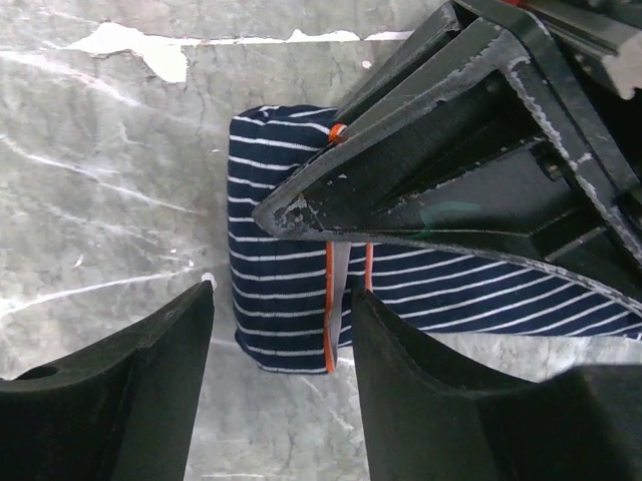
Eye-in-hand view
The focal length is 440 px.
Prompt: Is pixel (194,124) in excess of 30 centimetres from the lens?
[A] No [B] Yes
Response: A

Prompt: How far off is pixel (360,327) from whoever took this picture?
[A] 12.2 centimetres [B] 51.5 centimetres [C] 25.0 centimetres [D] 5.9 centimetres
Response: A

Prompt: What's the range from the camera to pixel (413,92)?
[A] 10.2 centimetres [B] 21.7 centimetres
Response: A

